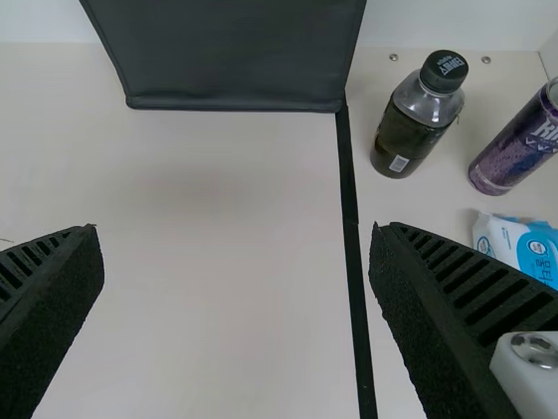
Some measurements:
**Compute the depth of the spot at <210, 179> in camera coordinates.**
498mm.

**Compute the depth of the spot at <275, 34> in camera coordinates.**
443mm.

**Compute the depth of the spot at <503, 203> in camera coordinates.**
510mm.

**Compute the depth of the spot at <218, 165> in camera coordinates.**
507mm.

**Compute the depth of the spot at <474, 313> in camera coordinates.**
77mm.

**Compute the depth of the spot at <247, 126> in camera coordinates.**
536mm.

